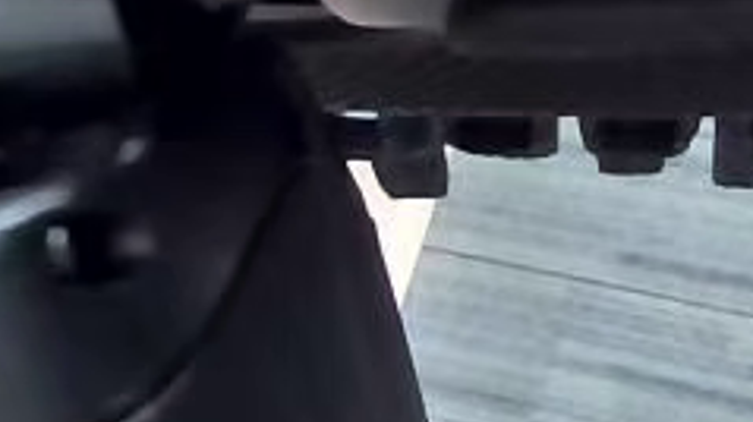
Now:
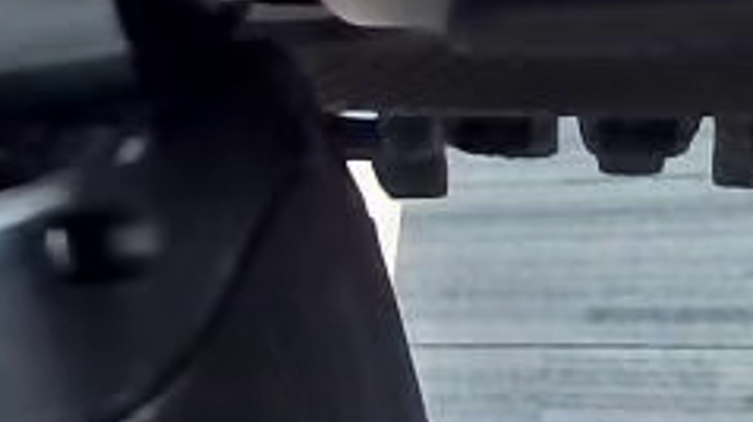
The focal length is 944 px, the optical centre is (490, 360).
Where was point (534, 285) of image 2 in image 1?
[575, 219]
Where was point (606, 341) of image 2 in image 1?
[633, 286]
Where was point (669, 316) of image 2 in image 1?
[699, 274]
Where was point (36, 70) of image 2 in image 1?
on the gripper
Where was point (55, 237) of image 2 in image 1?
on the gripper
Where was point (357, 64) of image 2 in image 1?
on the gripper
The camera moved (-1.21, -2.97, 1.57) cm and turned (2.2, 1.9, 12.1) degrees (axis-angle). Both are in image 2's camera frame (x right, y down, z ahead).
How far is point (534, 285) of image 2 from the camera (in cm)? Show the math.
Same point in image 1: (575, 219)
Lens distortion: small
With the camera's turn undone = (575, 219) rotated by (-2.2, -1.9, -12.1) degrees = (516, 245)
Shift in y = 245 - 285 = -40 px
Pixels from centre = 245 - 360 = -115 px
Depth = (focal length × move down - pixels from centre × move ahead) / shift = (944 × (-2.97) - (-115) × 1.57) / (-40) = (-2803.68 - (-180.55)) / (-40) = -2623.13 / (-40) = 65.6 cm
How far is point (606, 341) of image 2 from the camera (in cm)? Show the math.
Same point in image 1: (633, 286)
Lens distortion: small
With the camera's turn undone = (633, 286) rotated by (-2.2, -1.9, -12.1) degrees = (586, 298)
Shift in y = 298 - 341 = -43 px
Pixels from centre = 298 - 360 = -62 px
Depth = (focal length × move down - pixels from centre × move ahead) / shift = (944 × (-2.97) - (-62) × 1.57) / (-43) = (-2803.68 - (-97.34)) / (-43) = -2706.34 / (-43) = 62.9 cm
